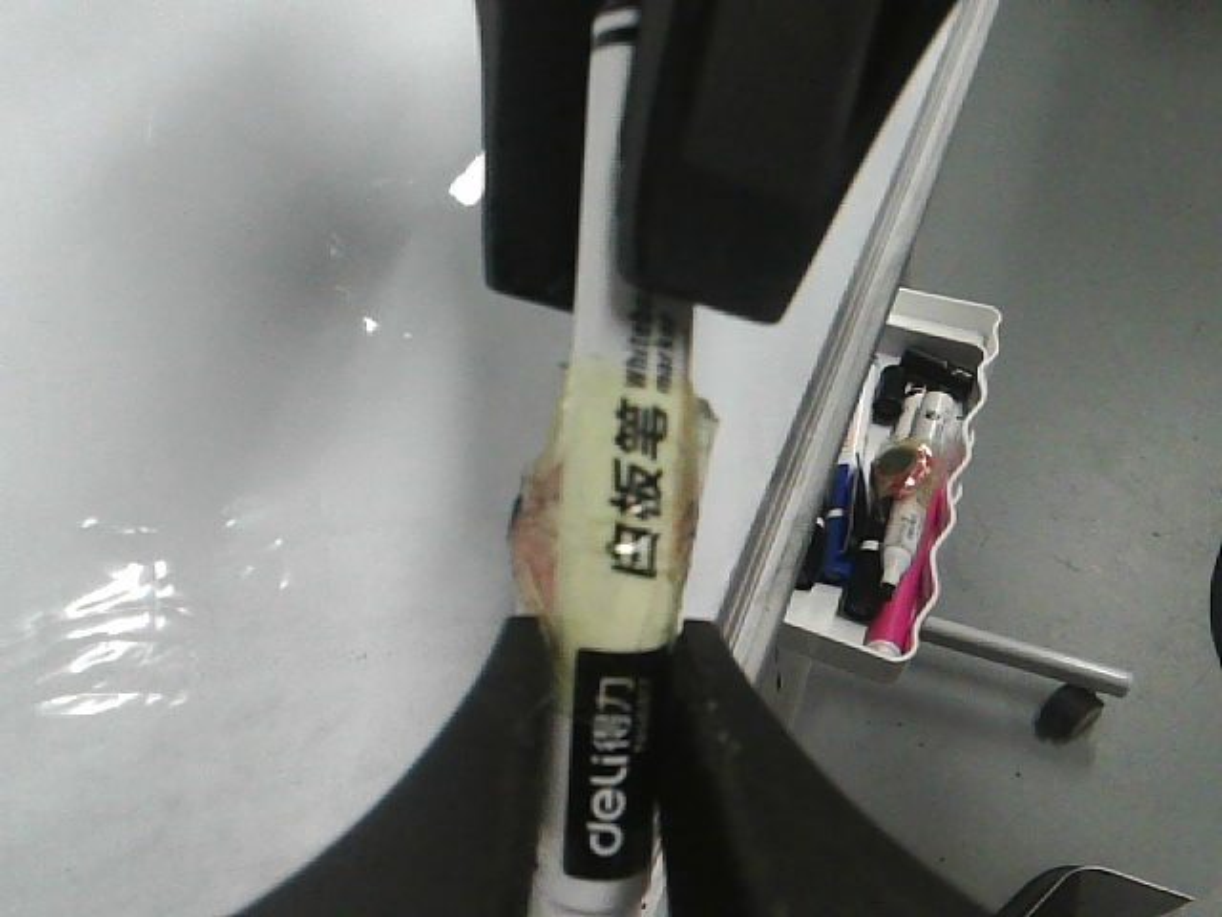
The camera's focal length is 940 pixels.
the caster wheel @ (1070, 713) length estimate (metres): 0.073
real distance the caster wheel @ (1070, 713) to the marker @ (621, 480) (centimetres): 110.3
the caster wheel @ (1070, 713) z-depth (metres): 1.041
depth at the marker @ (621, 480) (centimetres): 10.9
